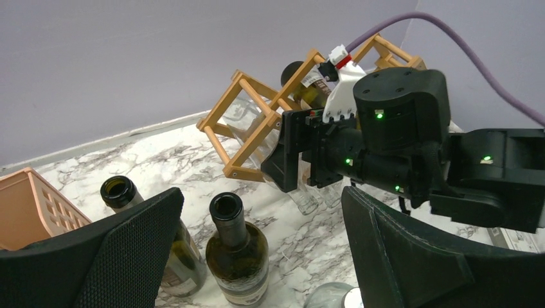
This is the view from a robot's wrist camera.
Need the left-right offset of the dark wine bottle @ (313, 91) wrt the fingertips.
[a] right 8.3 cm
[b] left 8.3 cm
a
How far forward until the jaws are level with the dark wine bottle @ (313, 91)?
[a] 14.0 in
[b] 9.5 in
a
